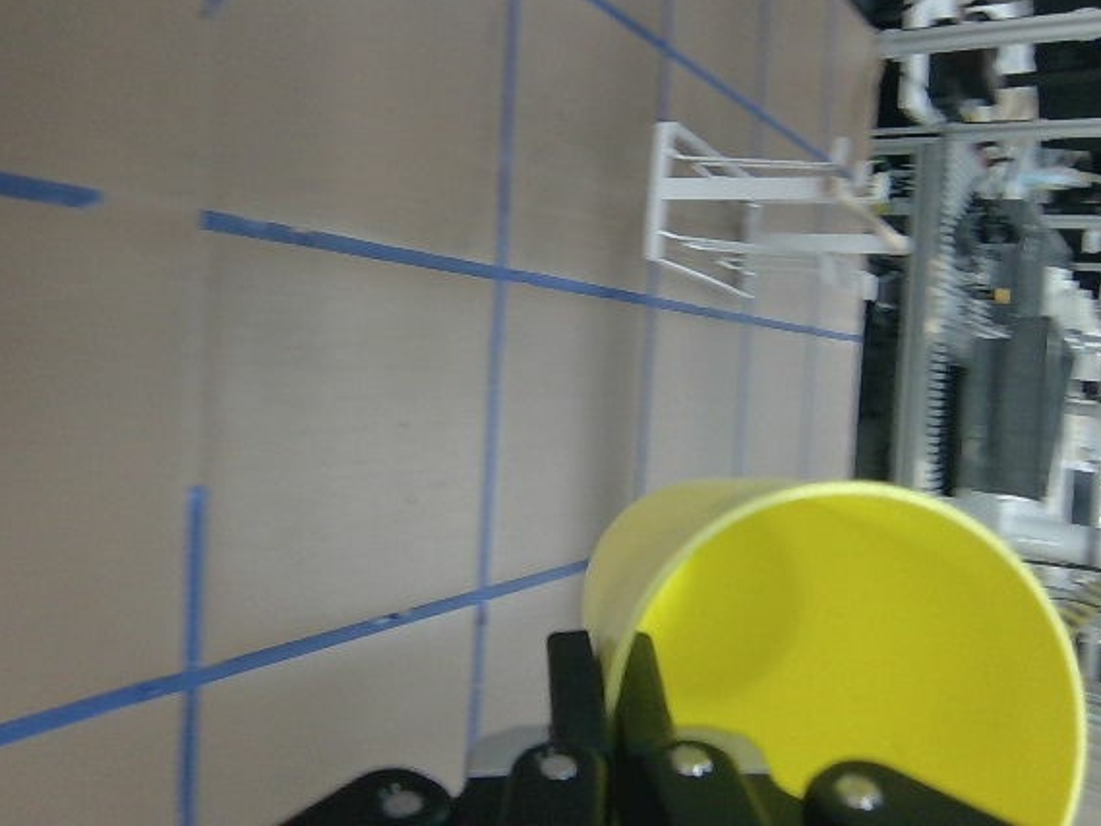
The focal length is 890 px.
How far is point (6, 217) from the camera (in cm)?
36.8
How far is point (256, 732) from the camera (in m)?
0.491
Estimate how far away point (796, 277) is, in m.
0.992
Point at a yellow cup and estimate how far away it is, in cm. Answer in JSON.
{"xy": [838, 621], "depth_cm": 21.1}
